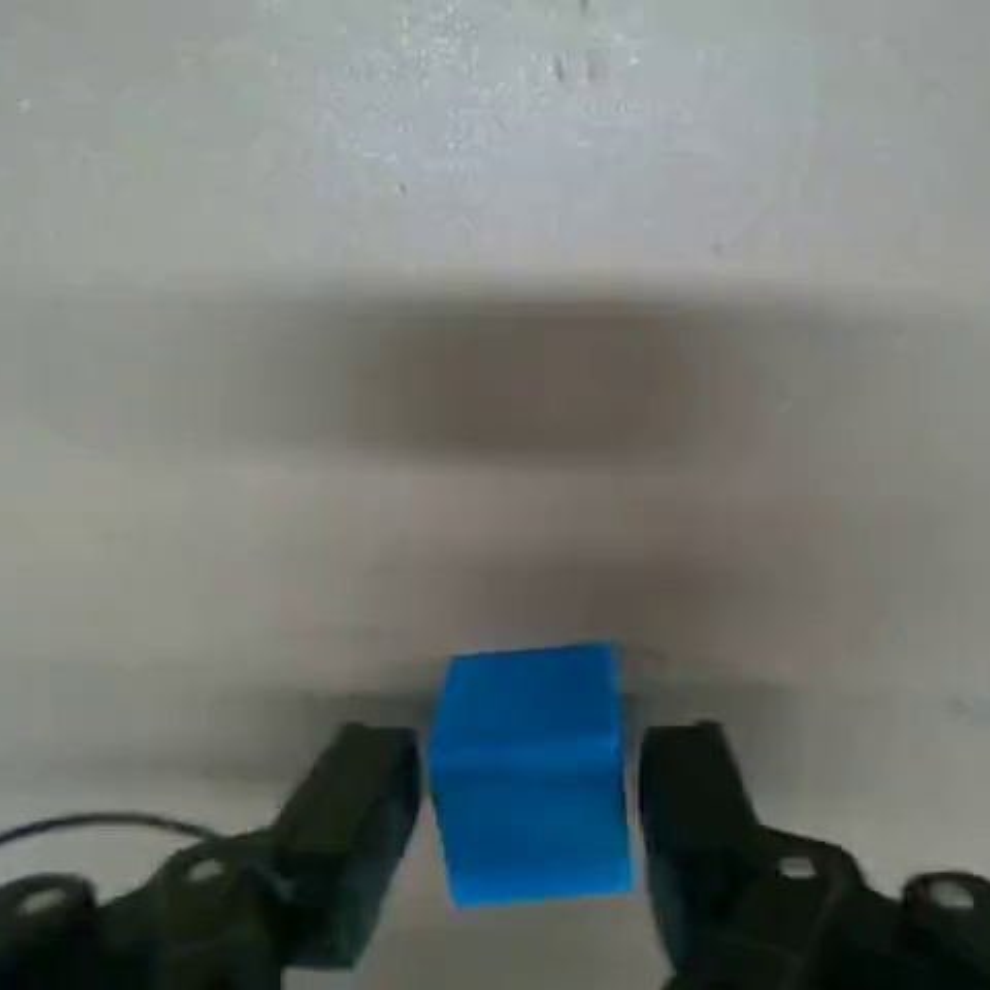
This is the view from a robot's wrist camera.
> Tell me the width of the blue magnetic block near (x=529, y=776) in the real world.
~3.3 centimeters.
